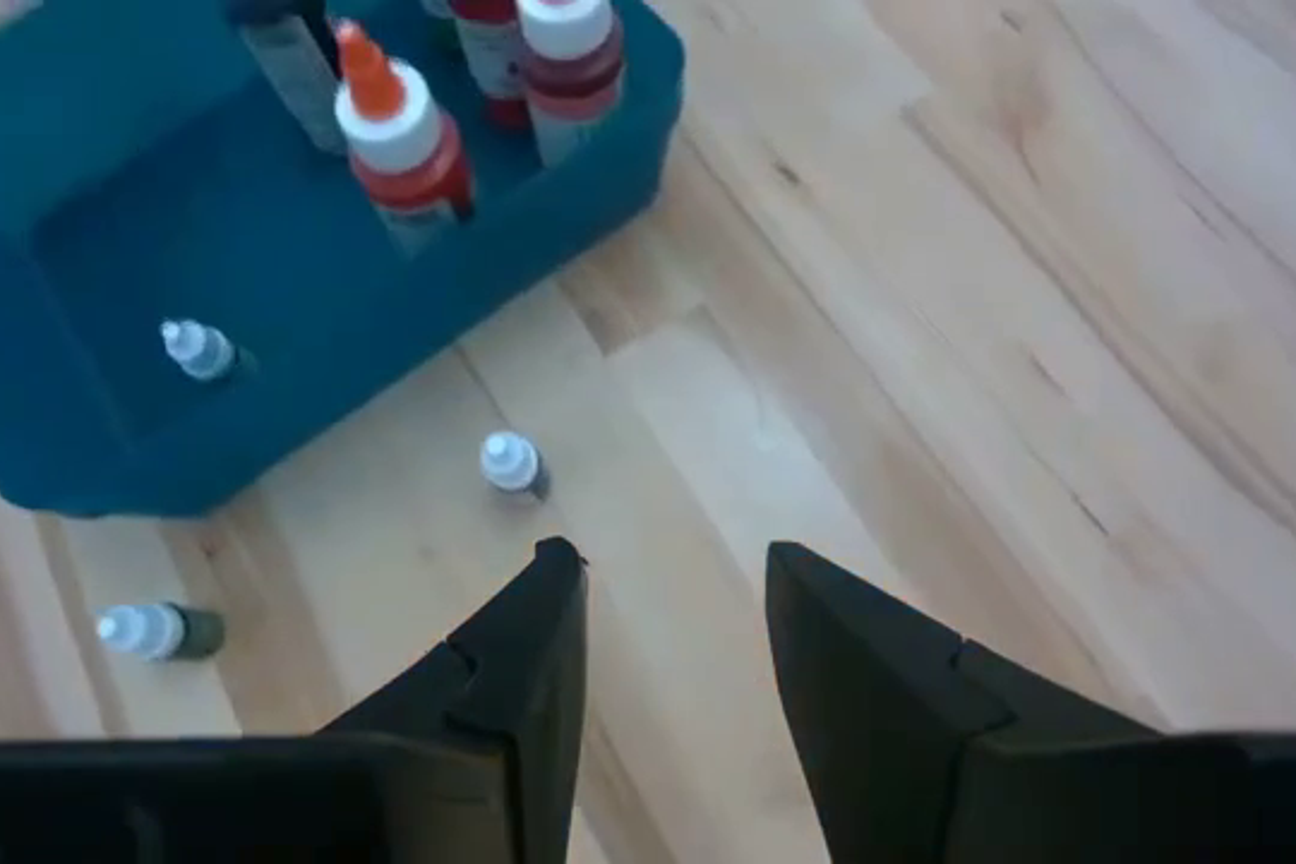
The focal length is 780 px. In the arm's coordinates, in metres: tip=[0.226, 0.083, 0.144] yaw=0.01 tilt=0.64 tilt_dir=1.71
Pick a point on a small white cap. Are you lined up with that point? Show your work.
Small white cap: pixel (394, 142)
Spot straight below the gripper: (679, 621)
Error right in the picture ≈ -0.076 m
Error up in the picture ≈ 0.126 m
Picture right, in the arm's axes = (cos(yaw), sin(yaw)) = (cos(0.01), sin(0.01)) = (1.000, 0.010)
Picture up, in the arm's axes = (-sin(yaw), cos(yaw)) = (-0.010, 1.000)
Move = error right × picture right + error up × picture up = -0.076 × (1.000, 0.010) + 0.126 × (-0.010, 1.000) = (-0.077, 0.125) m
Target = tip + move = (0.226, 0.083) + (-0.077, 0.125) = (0.149, 0.208) m
Length of the move = √((-0.077)² + 0.125²) = 0.147 m
Lined up (within 0.02 m)? 0.147 ≥ 0.02, so no
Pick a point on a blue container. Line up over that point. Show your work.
Blue container: pixel (102, 190)
Spot straight below the gripper: (679, 621)
Error right in the picture ≈ -0.247 m
Error up in the picture ≈ 0.181 m
Picture right, in the arm's axes = (cos(yaw), sin(yaw)) = (cos(0.01), sin(0.01)) = (1.000, 0.010)
Picture up, in the arm's axes = (-sin(yaw), cos(yaw)) = (-0.010, 1.000)
Move = error right × picture right + error up × picture up = -0.247 × (1.000, 0.010) + 0.181 × (-0.010, 1.000) = (-0.249, 0.179) m
Target = tip + move = (0.226, 0.083) + (-0.249, 0.179) = (-0.023, 0.262) m
Length of the move = √((-0.249)² + 0.179²) = 0.307 m
Lined up to begin with (within 0.02 m)? 0.307 ≥ 0.02, so no
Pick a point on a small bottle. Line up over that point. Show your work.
Small bottle: pixel (586, 104)
Spot straight below the gripper: (679, 621)
Error right in the picture ≈ -0.026 m
Error up in the picture ≈ 0.158 m
Picture right, in the arm's axes = (cos(yaw), sin(yaw)) = (cos(0.01), sin(0.01)) = (1.000, 0.010)
Picture up, in the arm's axes = (-sin(yaw), cos(yaw)) = (-0.010, 1.000)
Move = error right × picture right + error up × picture up = -0.026 × (1.000, 0.010) + 0.158 × (-0.010, 1.000) = (-0.028, 0.158) m
Target = tip + move = (0.226, 0.083) + (-0.028, 0.158) = (0.198, 0.241) m
Length of the move = √((-0.028)² + 0.158²) = 0.160 m
Lined up to begin with (within 0.02 m)? 0.160 ≥ 0.02, so no
